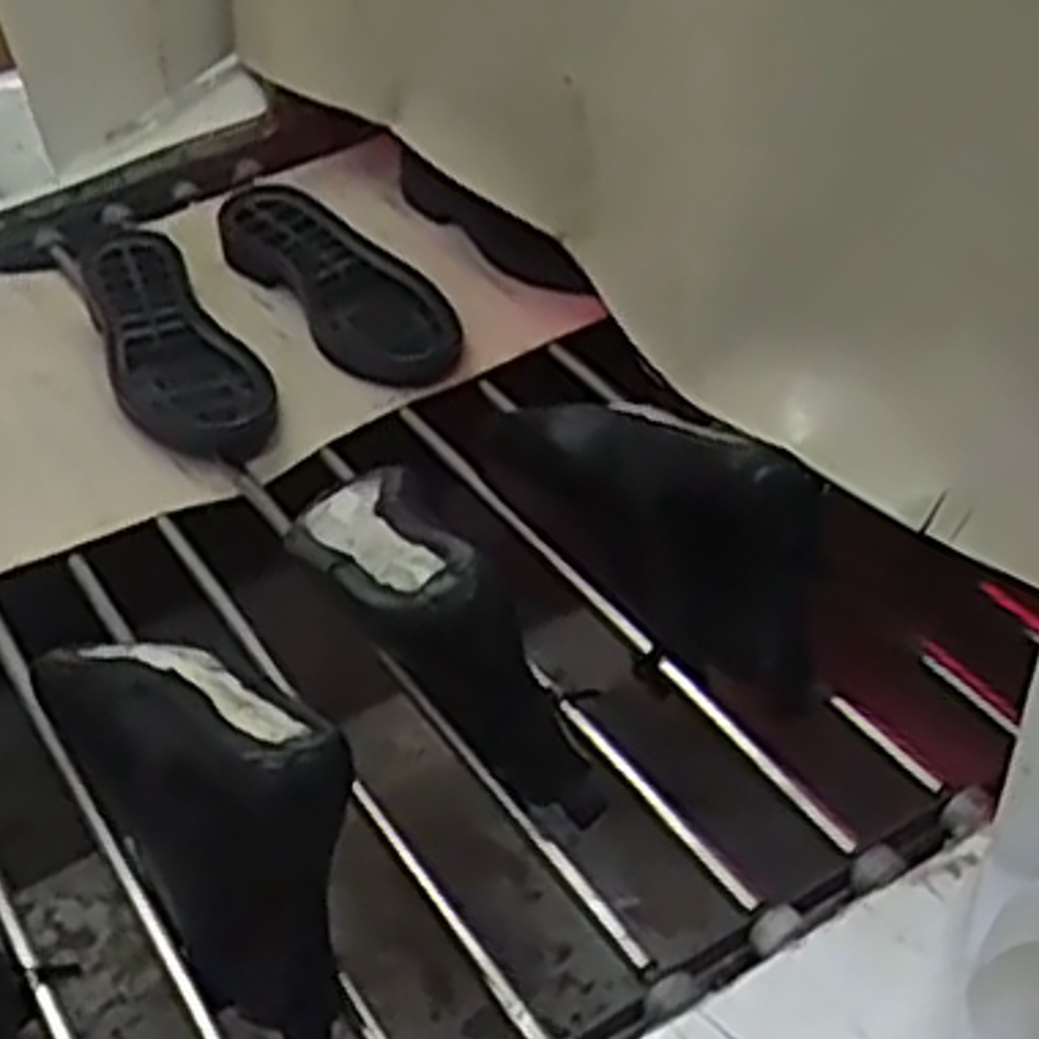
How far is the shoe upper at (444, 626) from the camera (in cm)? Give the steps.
Edges: (320, 496), (603, 809)
Real size ≈ 21.0 cm
Apparent size = sqrt((603 - 320)^2 + (809 - 496)^2) = 422 px
Focal length ≈ 1540 px
Distance = focal length * real size / apparent size = 1540 * 21.0 / 422 = 76.6 cm
